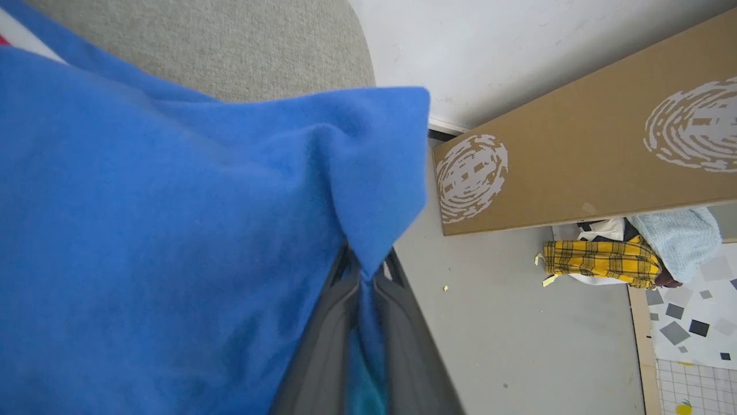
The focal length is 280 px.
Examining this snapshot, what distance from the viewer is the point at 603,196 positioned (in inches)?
17.85

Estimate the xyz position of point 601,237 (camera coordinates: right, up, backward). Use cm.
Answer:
(69.6, -9.5, -82.3)

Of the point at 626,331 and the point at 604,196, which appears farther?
the point at 626,331

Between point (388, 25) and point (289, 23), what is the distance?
24.7 cm

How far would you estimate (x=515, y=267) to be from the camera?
0.870 m

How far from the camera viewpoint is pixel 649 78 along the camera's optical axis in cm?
40.2

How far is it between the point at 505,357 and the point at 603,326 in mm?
665

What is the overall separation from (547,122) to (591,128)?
74mm

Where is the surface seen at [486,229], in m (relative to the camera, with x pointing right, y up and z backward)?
(0.266, -0.052, -0.633)

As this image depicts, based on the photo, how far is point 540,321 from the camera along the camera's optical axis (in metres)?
0.891

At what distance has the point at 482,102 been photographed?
0.624m

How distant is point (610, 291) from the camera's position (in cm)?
116.7

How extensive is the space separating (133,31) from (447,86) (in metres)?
0.520

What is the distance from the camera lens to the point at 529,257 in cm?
91.9

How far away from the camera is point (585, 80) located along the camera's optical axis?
0.471m

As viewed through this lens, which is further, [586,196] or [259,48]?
[586,196]

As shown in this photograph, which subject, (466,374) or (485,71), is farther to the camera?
(466,374)
